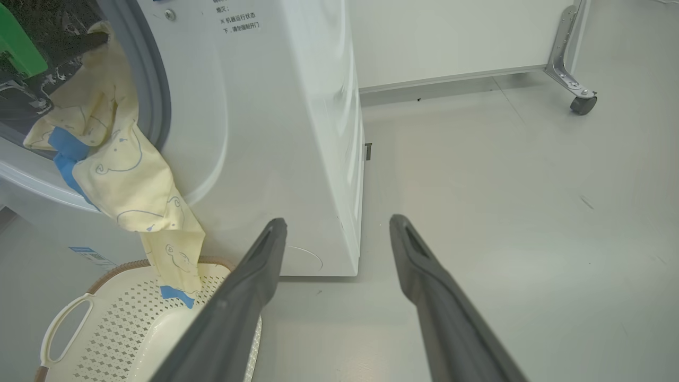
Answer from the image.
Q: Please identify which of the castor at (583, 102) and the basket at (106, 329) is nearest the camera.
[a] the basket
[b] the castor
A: a
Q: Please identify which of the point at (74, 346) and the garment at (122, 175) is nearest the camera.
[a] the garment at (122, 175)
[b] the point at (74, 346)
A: a
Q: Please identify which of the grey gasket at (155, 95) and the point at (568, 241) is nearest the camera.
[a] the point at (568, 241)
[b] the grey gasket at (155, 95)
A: b
